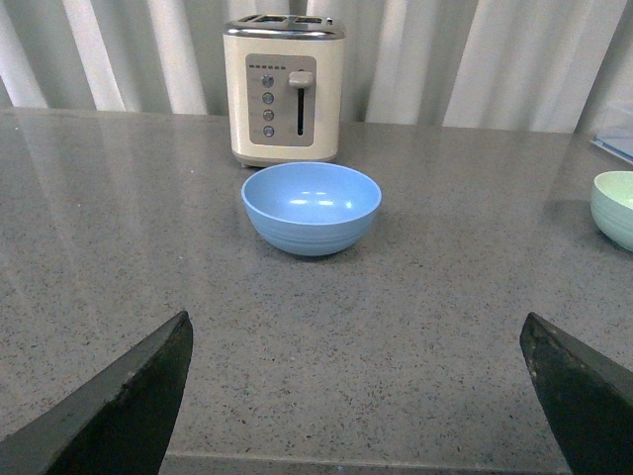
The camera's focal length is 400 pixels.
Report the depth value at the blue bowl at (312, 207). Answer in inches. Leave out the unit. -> 17.4
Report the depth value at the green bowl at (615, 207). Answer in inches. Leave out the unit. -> 15.3
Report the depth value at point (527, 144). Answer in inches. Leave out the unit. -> 28.3
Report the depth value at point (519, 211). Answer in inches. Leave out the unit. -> 19.0
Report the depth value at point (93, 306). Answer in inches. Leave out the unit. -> 12.3
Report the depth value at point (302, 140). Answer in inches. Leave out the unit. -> 20.2
